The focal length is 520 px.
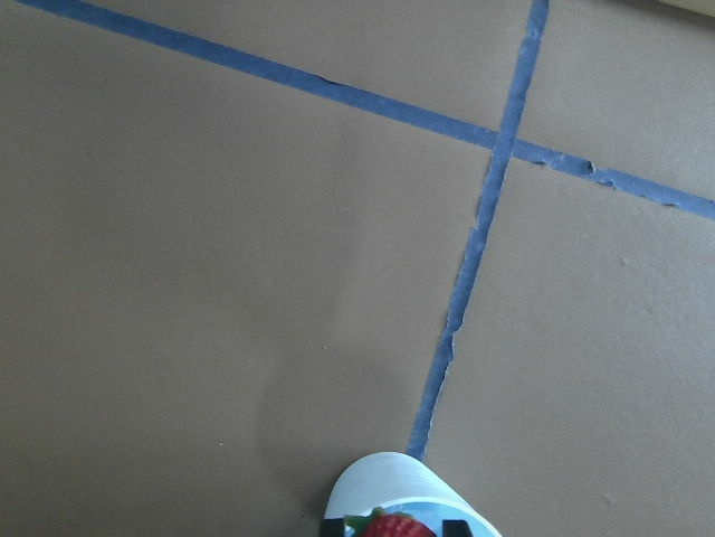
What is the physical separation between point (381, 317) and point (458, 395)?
0.06 m

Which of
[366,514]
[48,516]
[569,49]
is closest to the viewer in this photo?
[366,514]

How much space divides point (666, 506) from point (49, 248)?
34.6 cm

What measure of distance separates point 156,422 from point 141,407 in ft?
0.04

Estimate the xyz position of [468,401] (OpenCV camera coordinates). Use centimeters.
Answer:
(5.7, 6.7, 27.0)

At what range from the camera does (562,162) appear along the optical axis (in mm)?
276

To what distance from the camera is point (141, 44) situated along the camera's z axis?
260 millimetres

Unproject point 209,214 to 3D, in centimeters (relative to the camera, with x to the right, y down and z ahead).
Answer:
(-7.5, -2.9, 26.1)

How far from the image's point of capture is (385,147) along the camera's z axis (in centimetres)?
26.9

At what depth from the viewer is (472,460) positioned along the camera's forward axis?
0.885 feet

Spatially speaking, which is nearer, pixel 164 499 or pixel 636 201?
pixel 164 499

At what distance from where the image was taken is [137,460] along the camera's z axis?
25.7 cm

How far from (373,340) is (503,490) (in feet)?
0.34

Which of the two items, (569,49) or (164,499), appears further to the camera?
(569,49)

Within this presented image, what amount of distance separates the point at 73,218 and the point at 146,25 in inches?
4.07

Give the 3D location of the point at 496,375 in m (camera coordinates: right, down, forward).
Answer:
(0.072, 0.054, 0.272)

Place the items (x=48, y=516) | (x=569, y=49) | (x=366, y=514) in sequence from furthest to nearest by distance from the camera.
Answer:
(x=569, y=49) → (x=48, y=516) → (x=366, y=514)

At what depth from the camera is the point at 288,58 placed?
26.5cm

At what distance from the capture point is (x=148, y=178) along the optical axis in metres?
0.26

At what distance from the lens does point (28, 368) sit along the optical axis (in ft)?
0.83

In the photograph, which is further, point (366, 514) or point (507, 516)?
point (507, 516)

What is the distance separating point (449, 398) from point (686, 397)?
0.428 feet

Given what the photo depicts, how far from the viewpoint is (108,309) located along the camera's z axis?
257 mm
